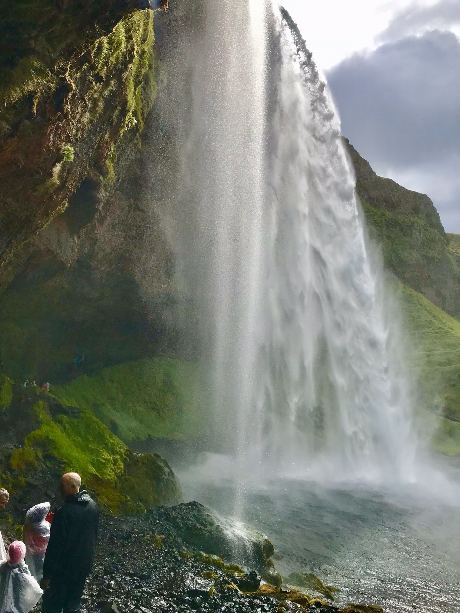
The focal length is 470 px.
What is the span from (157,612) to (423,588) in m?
6.15

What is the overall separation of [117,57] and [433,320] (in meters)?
45.8

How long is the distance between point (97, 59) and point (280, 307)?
1783cm

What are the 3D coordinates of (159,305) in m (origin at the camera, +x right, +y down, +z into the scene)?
(-3.98, -0.05, 26.67)

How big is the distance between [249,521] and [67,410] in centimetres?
692

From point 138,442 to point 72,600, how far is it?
19.4 metres

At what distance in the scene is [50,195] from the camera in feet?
36.2

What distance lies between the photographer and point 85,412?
1609 centimetres

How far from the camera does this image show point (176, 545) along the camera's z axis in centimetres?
953

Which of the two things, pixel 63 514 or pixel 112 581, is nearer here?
pixel 63 514

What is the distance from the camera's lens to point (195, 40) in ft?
84.9

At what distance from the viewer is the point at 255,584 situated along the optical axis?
26.8 feet

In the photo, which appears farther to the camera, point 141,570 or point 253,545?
point 253,545

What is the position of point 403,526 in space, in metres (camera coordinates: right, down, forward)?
(5.33, 6.75, 14.46)

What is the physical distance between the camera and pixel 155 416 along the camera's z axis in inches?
1033

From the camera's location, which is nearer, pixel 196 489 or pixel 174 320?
pixel 196 489

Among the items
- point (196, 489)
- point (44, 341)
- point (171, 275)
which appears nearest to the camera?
point (196, 489)

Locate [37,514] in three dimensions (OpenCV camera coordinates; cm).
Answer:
(-213, 231, 524)

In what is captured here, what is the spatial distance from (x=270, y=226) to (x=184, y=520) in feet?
59.9

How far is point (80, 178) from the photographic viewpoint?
14508 mm

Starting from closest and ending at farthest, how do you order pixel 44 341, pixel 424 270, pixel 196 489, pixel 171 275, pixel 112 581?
pixel 112 581
pixel 196 489
pixel 44 341
pixel 171 275
pixel 424 270

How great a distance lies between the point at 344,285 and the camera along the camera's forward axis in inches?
1054

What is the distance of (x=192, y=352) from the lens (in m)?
29.8
